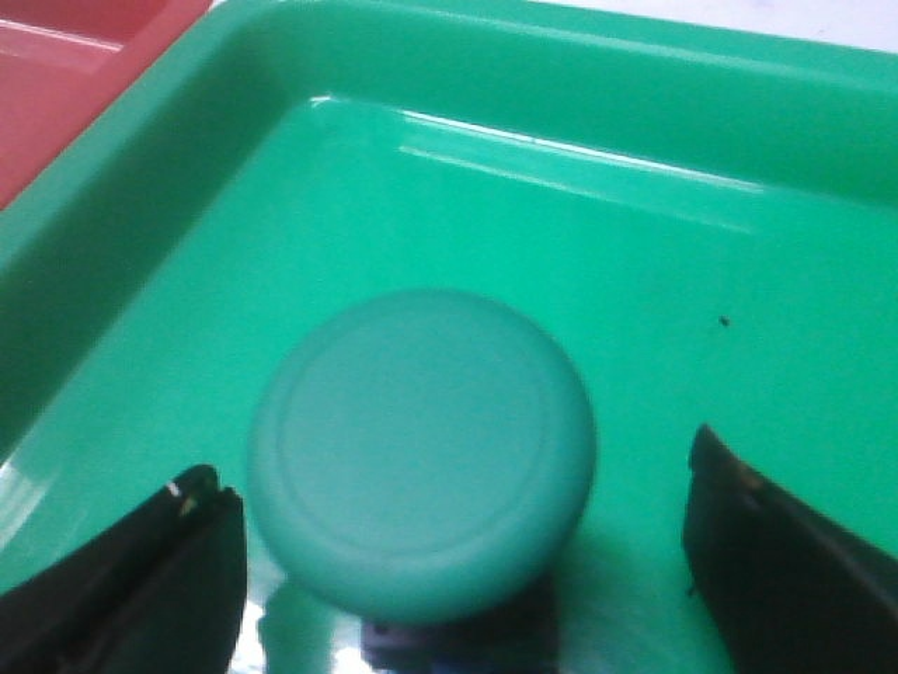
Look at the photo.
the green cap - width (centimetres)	3.7
